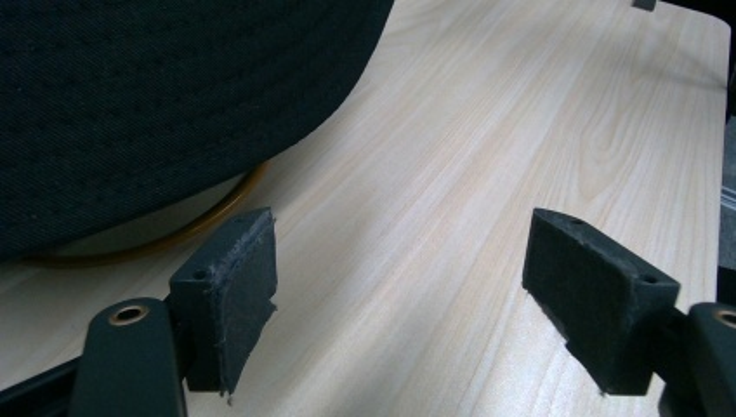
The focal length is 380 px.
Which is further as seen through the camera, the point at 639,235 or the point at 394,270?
the point at 639,235

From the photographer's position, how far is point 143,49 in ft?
0.316

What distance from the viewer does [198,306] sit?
0.067 meters

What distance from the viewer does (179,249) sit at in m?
0.177

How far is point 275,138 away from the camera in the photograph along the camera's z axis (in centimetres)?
12.5

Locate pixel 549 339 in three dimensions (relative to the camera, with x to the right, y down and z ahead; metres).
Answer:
(0.079, 0.057, 0.161)

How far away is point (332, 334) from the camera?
0.514ft

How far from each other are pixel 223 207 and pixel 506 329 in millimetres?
146

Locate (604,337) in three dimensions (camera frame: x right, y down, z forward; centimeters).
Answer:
(4.7, 2.5, 7.3)

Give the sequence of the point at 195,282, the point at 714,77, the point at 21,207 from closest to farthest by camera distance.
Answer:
the point at 195,282 < the point at 21,207 < the point at 714,77

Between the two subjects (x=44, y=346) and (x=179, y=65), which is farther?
(x=44, y=346)

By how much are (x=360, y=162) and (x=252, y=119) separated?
107 millimetres

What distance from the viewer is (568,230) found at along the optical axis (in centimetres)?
8.5

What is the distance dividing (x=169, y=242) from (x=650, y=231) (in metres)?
0.249

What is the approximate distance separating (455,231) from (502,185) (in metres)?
0.048

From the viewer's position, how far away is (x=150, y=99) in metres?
0.100

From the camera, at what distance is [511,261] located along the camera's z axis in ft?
0.608

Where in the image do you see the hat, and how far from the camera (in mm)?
(157, 105), 102 mm
